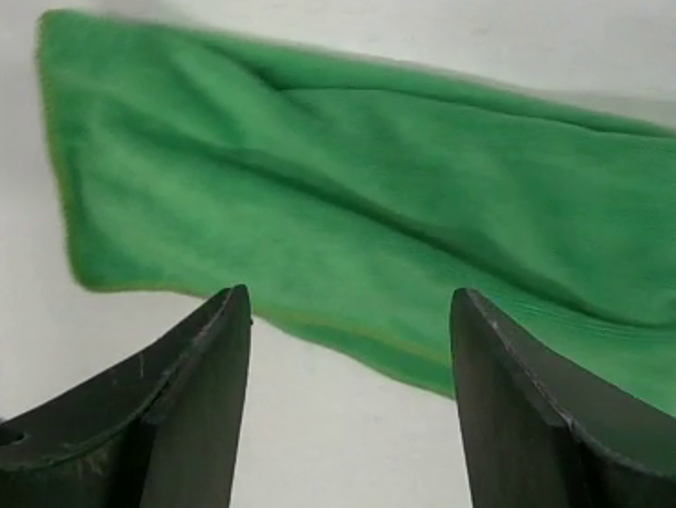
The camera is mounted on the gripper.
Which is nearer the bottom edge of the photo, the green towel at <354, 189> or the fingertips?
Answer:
The fingertips.
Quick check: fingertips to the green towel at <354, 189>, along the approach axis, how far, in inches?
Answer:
4.2 inches.
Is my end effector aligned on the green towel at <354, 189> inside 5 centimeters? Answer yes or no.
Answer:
No.
